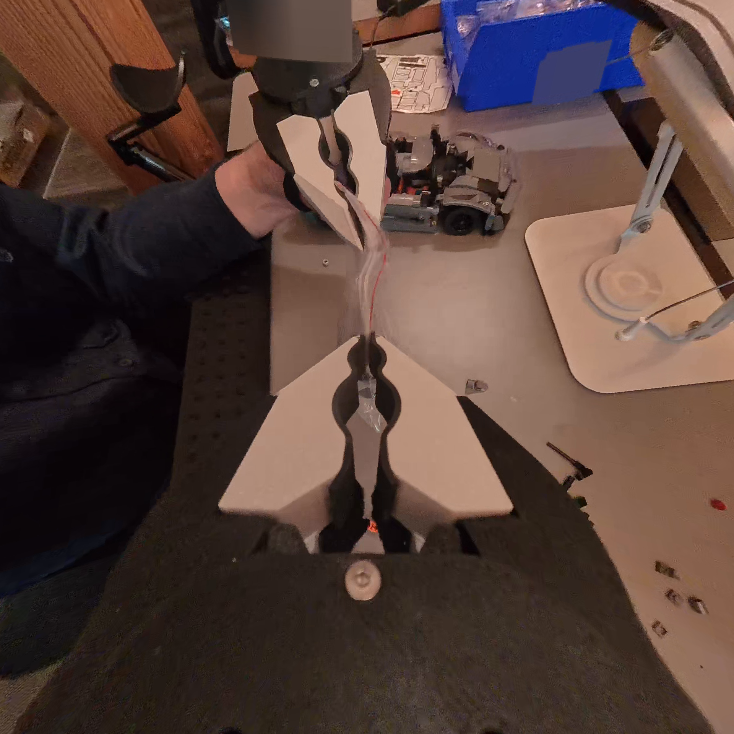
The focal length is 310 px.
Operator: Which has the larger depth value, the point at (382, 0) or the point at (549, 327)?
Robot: point at (382, 0)
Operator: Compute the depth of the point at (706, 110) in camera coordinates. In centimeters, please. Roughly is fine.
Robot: 19
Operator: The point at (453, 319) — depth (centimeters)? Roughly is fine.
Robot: 36
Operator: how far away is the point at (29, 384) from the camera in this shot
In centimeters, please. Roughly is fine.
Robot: 29
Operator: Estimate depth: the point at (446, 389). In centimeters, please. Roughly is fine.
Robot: 10
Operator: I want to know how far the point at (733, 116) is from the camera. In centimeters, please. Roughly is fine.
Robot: 18
